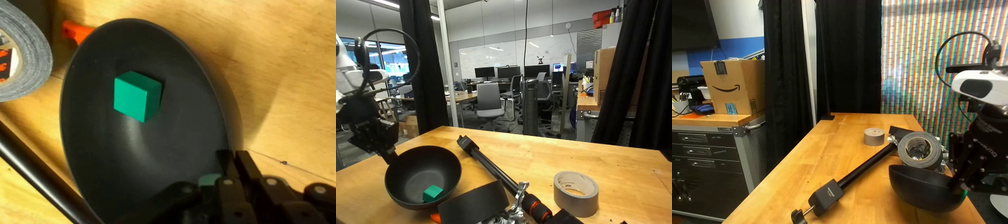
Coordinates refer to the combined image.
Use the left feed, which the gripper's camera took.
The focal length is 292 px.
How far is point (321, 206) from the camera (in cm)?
11.5
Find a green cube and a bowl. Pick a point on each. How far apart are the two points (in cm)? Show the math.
Green cube: pixel (132, 98), depth ≈ 23.3 cm
Bowl: pixel (180, 138), depth ≈ 24.8 cm
Difference across the image ≈ 5.0 cm
Depth difference = 24.8 - 23.3 = 1.5 cm
Straight-line distance = sqrt(difference across the image^2 + depth difference^2) = sqrt(5.0^2 + 1.5^2) = 5.2 cm
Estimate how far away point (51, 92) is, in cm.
32.5
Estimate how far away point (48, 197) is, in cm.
34.7
